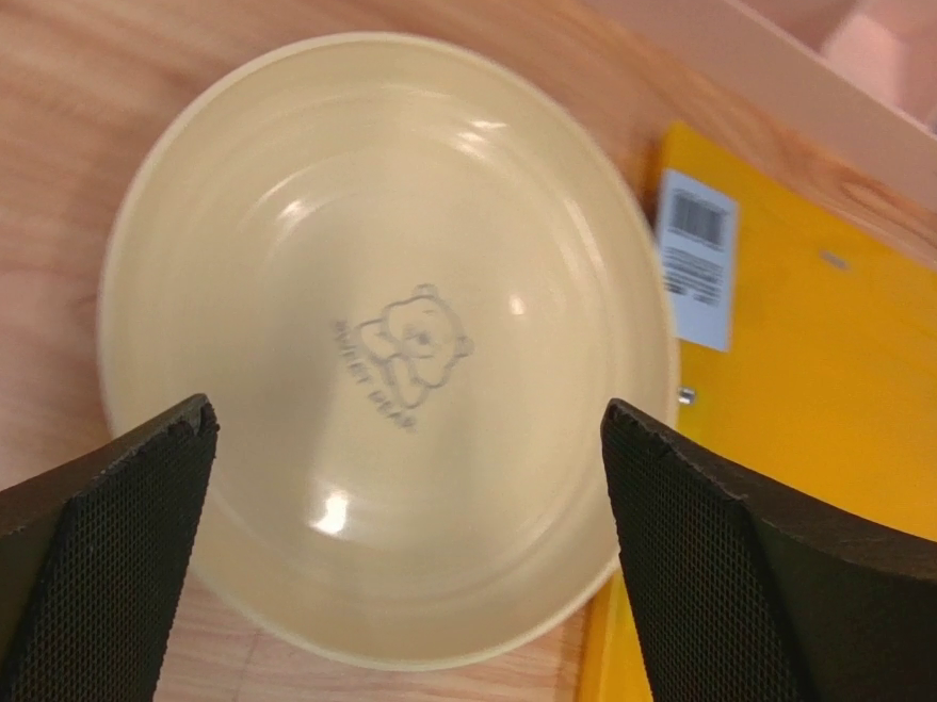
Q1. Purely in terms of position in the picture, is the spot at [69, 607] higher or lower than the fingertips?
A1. Lower.

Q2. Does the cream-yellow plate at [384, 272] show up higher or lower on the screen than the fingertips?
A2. Higher.

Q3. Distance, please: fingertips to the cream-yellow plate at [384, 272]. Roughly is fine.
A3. Around 10 cm.

